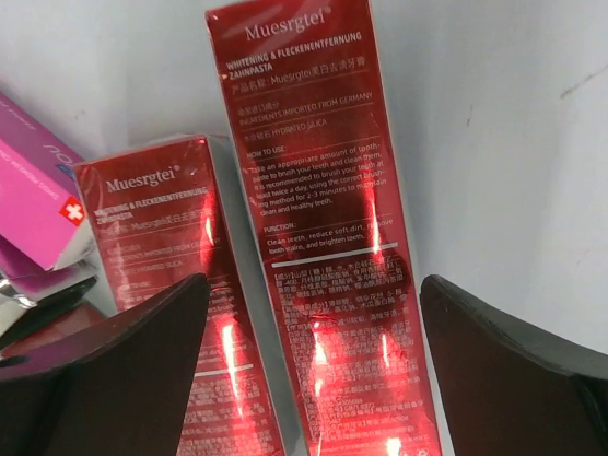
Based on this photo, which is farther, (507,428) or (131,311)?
(131,311)

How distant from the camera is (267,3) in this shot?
0.145 m

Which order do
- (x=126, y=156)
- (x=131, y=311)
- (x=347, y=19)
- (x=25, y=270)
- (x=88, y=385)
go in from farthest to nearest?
(x=25, y=270)
(x=126, y=156)
(x=347, y=19)
(x=131, y=311)
(x=88, y=385)

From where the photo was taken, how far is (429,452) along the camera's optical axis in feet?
0.556

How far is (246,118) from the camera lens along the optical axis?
0.153 meters

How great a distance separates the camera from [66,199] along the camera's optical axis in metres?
0.178

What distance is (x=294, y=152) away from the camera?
0.501 ft

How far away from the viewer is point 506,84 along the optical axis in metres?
0.176

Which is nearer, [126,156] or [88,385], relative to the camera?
[88,385]

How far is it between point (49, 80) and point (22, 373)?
181 mm

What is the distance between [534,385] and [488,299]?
134 millimetres

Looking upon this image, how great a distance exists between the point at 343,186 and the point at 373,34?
0.052 m

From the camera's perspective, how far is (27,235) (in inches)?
7.23

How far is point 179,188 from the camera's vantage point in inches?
6.43

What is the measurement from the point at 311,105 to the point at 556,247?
0.127 m

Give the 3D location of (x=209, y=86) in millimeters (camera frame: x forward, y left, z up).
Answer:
(193, 42, 63)

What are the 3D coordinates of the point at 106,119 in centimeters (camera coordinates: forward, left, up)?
(20.3, 9.3, 5.1)

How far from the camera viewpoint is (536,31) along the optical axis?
0.560ft

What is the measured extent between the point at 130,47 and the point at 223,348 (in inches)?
5.48

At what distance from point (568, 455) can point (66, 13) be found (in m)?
0.237

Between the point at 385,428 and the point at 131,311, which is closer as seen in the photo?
the point at 131,311

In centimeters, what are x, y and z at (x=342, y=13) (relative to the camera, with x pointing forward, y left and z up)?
(14.3, -1.3, 7.2)

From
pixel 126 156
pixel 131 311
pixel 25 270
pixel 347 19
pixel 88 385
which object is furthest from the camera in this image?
pixel 25 270
